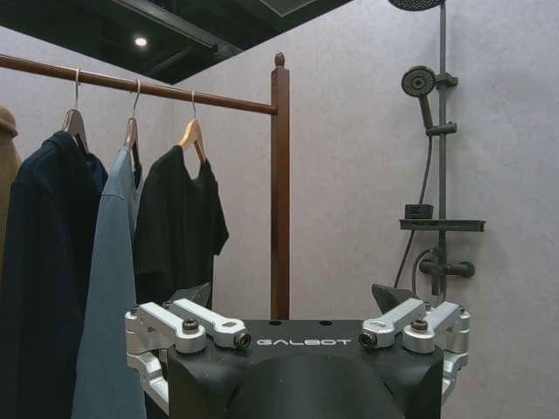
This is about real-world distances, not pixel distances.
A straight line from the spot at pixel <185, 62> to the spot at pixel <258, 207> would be 4.38 m long.
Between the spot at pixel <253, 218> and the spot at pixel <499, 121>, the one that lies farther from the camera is the spot at pixel <253, 218>.
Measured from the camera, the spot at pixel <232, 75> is 2.20 m away.
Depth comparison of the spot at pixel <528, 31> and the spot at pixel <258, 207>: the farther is the spot at pixel <258, 207>.
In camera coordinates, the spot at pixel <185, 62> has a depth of 5.44 m.
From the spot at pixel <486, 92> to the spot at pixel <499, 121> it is 0.12 m.
